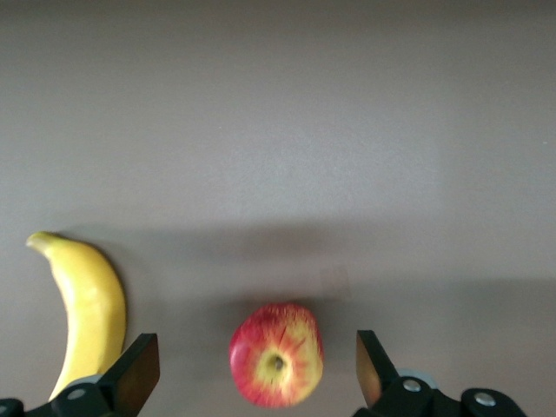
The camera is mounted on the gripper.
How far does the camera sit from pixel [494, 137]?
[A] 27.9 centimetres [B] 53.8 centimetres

A

